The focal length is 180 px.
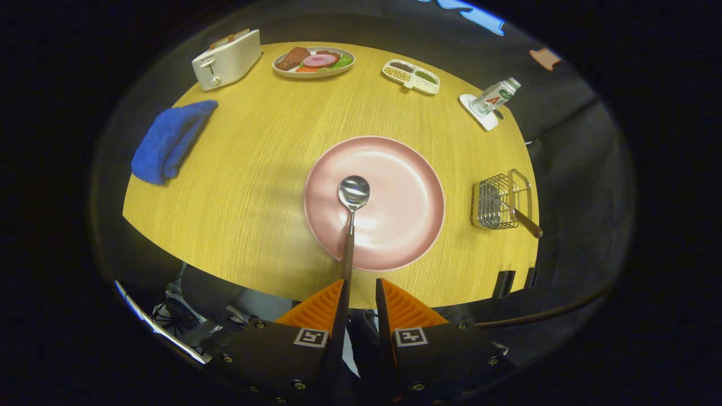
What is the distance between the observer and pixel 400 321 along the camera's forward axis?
8.1 cm

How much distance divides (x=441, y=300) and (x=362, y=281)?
0.526 ft

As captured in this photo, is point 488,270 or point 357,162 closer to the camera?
point 357,162

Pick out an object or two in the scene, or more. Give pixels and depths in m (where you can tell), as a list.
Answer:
- round pink plate (395, 198): 0.272 m
- white coaster (488, 121): 0.405 m
- white divided tray (410, 75): 0.356 m
- dark slim handle (348, 254): 0.209 m
- brown handle (527, 223)
- folded blue cloth (168, 140)

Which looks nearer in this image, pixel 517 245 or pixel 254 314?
pixel 517 245

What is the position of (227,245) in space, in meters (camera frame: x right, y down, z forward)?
(-0.200, 0.064, 0.198)

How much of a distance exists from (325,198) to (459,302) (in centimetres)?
33.3

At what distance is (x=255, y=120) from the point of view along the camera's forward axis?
0.242 meters

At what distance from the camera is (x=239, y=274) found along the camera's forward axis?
0.192m

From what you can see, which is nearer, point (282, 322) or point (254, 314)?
point (282, 322)

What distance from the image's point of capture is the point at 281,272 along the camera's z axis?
0.695 feet

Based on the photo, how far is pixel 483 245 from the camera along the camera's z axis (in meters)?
0.310

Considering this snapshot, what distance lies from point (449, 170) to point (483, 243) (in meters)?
0.188

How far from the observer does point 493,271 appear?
0.999 feet

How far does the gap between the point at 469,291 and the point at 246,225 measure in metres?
0.414

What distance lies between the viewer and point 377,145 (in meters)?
0.264

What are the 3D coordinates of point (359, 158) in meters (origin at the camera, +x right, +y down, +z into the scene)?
(-0.011, -0.083, 0.264)

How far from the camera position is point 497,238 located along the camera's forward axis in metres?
0.324
